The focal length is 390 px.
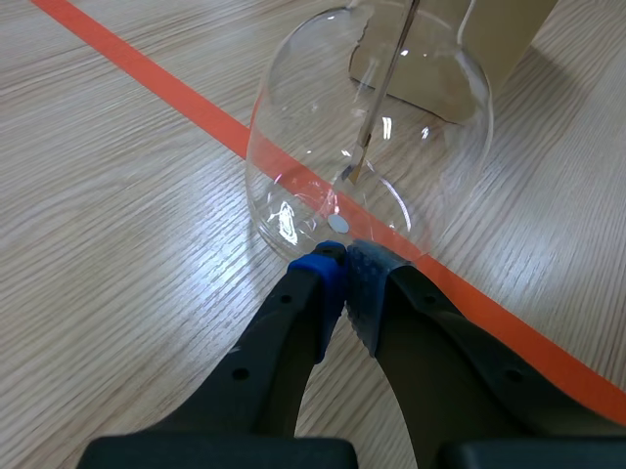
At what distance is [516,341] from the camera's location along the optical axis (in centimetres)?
17.3

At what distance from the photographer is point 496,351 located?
0.07 meters

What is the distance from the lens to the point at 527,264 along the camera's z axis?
0.20 m

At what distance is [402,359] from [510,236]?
144mm

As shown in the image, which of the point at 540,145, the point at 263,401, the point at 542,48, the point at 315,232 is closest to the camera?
the point at 263,401

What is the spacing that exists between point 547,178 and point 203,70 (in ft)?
0.76

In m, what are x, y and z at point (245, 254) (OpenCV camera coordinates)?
(-0.033, 0.005, 0.177)

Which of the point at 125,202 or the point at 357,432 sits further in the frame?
the point at 125,202

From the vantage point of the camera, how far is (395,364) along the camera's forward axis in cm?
10.0

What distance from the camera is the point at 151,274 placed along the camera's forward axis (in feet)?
0.54

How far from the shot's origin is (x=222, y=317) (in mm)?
159

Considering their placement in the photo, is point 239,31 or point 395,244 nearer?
point 395,244

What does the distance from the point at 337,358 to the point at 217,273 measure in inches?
2.51

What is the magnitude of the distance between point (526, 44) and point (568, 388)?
0.18 m

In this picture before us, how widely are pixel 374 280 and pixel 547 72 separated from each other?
0.32m

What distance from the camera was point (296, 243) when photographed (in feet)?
0.57

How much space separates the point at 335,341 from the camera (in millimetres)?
161

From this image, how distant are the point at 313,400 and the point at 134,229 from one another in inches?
4.33

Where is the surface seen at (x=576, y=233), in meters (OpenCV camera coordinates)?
(0.149, -0.006, 0.218)

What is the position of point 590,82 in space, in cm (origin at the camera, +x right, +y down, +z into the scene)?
(23.2, -13.6, 32.2)

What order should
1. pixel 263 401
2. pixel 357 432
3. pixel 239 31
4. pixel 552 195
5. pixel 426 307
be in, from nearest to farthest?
pixel 263 401, pixel 426 307, pixel 357 432, pixel 552 195, pixel 239 31

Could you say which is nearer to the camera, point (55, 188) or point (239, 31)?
point (55, 188)

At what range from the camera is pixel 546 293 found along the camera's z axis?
0.625 feet
